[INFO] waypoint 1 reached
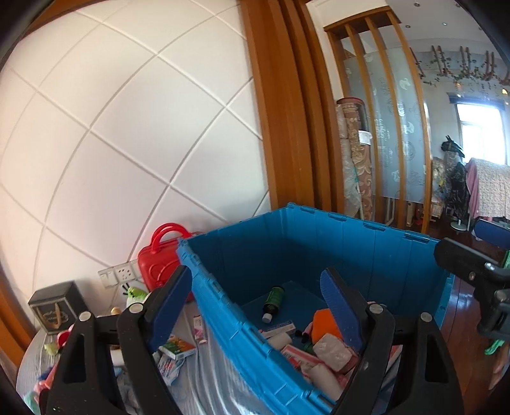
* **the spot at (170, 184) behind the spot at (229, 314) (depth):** 19.3 inches.
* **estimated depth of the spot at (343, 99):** 41.1 inches.
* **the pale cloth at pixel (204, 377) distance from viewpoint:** 14.1 inches.
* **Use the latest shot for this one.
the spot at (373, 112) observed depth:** 43.3 inches.
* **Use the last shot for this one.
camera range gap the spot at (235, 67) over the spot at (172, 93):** 4.3 inches.
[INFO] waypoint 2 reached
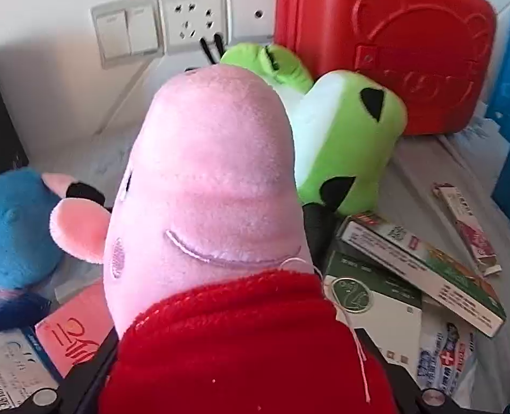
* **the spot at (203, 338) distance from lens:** 2.9 inches.
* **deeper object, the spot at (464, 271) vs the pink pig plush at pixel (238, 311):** The spot at (464, 271).
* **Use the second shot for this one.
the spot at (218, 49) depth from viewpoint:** 12.6 inches.
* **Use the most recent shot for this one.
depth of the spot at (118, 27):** 13.0 inches.
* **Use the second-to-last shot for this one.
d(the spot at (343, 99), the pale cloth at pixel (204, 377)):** 61.0 inches.
